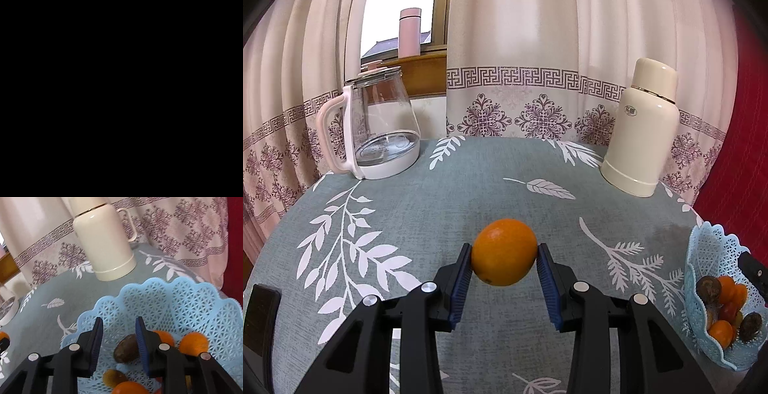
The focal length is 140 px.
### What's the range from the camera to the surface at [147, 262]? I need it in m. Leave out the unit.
0.347

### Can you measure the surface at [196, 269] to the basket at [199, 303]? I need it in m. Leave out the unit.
0.658

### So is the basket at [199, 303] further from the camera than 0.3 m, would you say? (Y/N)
N

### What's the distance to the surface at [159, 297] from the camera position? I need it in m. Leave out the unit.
0.198

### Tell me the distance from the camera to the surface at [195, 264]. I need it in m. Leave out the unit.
0.687

